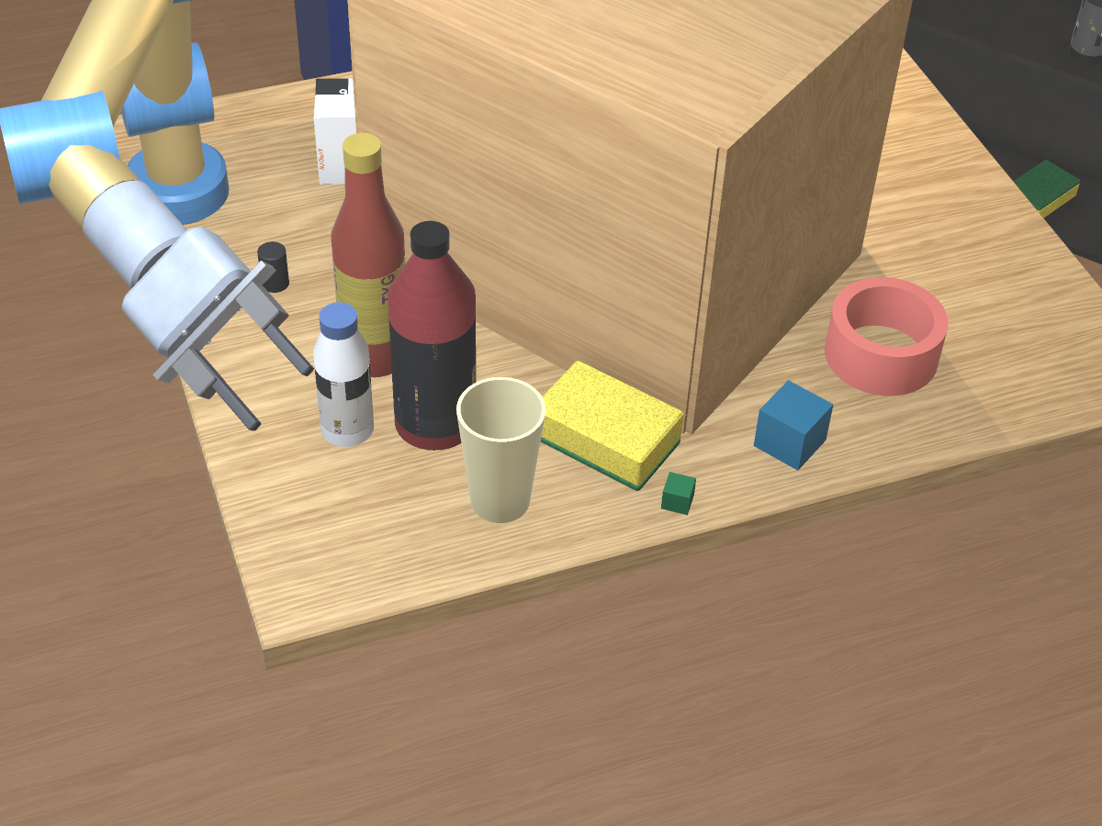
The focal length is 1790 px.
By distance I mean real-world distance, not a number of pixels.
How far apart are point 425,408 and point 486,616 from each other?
99.1 centimetres

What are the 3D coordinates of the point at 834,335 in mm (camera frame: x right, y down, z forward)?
(246, -67, 1551)

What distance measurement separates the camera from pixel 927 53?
121.77 inches

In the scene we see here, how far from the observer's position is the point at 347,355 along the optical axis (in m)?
1.425

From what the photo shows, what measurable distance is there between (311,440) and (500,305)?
8.12 inches

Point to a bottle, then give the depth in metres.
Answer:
[342,377], 1.436 metres

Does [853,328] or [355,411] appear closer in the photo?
[355,411]

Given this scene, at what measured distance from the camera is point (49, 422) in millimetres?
2631

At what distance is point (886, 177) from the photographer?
1.758 metres

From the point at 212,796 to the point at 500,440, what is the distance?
3.404 ft

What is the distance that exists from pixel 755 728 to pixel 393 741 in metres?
0.464

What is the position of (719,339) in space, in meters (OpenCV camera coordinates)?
(0.138, -0.060, 1.464)

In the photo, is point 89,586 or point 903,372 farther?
point 89,586

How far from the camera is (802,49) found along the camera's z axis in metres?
1.381

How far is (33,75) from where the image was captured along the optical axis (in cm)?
320.4

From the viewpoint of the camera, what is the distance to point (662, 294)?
4.677ft

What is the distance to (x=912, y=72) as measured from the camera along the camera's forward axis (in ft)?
6.161

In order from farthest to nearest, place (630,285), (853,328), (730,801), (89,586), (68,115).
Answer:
(89,586), (730,801), (853,328), (630,285), (68,115)
